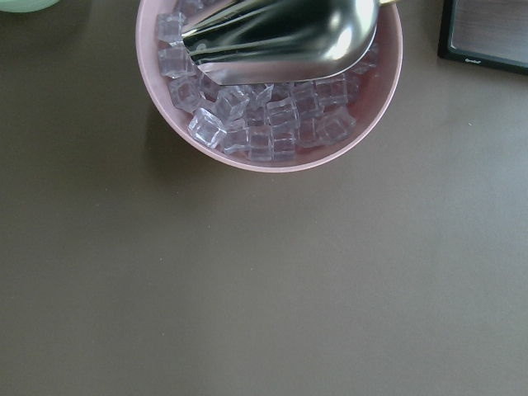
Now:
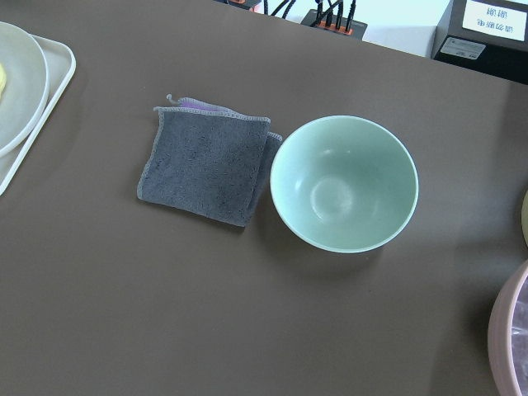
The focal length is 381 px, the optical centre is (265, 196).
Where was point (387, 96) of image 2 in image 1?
out of view
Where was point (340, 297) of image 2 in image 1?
[50, 67]
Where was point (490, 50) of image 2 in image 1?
out of view
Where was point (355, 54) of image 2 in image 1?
out of view
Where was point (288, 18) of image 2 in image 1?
out of view
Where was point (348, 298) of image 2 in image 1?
[58, 67]
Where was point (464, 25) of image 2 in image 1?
out of view
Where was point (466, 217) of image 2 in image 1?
out of view
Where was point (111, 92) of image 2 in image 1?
out of view
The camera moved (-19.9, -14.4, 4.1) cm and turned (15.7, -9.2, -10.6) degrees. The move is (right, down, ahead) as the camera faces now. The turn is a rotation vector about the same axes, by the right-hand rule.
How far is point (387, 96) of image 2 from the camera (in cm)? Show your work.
Same point in image 1: out of view, so can't triangulate
Depth ≈ 43.9 cm
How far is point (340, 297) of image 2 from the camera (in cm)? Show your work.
Same point in image 1: (50, 67)
Lens distortion: small
Corrected for the turn = (50, 67) rotated by (-15.7, 9.2, 10.6) degrees = (149, 153)
Shift in x = 149 - 340 = -191 px
Pixels from centre = 149 - 265 = -116 px
Depth = (focal length × move right - pixels from centre × move ahead) / shift = (381 × (-19.9) - (-116) × 4.1) / (-191) = (-7581.9 - (-475.6)) / (-191) = -7106.3 / (-191) = 37.2 cm
